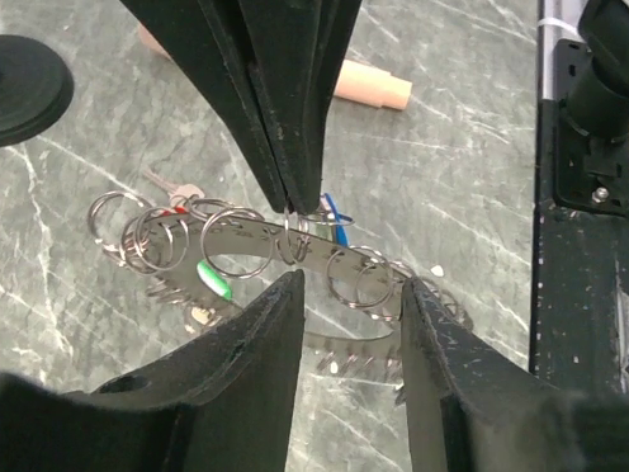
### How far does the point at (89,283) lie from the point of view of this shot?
approx. 39.5 cm

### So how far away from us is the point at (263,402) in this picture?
approx. 9.4 cm

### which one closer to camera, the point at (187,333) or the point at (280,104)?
the point at (280,104)

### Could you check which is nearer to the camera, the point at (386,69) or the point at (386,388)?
the point at (386,388)

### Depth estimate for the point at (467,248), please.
approx. 41.7 cm

